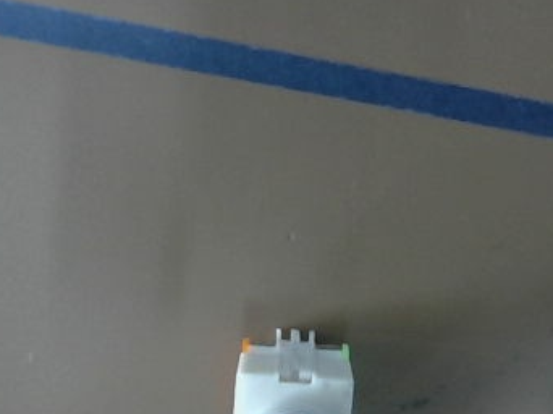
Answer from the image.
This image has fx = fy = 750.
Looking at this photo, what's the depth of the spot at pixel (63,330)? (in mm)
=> ~221 mm
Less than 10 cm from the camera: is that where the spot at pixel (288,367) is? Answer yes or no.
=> no
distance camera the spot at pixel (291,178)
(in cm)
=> ~21.2 cm
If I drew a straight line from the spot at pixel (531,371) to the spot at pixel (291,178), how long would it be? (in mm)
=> ~92 mm
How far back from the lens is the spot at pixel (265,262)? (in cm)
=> ~21.7 cm
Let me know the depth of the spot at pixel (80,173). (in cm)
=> ~21.2 cm
